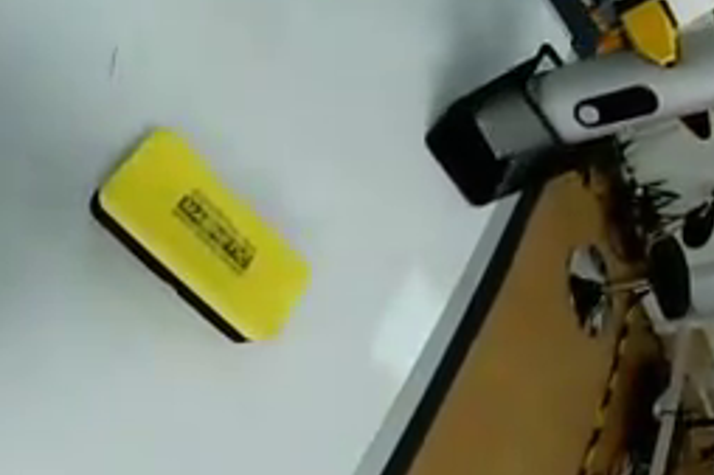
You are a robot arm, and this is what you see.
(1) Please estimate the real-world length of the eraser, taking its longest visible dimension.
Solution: The maximum extent of the eraser is roughly 11.2 centimeters.
